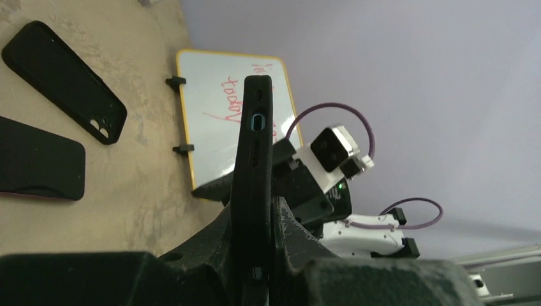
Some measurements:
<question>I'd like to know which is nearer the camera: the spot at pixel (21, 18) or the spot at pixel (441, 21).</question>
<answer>The spot at pixel (21, 18) is the nearer one.</answer>
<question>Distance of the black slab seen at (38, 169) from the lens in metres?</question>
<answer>About 0.267 metres from the camera.</answer>
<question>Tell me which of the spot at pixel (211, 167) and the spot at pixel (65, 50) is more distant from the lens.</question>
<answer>The spot at pixel (211, 167), I'd say.</answer>
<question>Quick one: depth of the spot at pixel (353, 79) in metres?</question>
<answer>0.767 metres, roughly.</answer>
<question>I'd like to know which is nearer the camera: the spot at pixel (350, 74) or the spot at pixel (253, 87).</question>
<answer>That would be the spot at pixel (253, 87).</answer>
